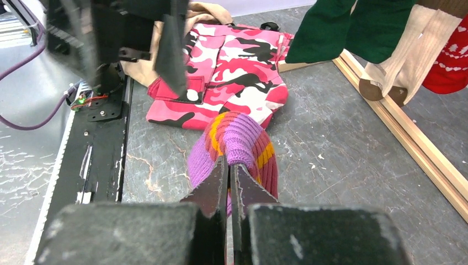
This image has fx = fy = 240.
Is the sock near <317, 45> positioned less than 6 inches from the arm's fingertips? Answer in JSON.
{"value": false}
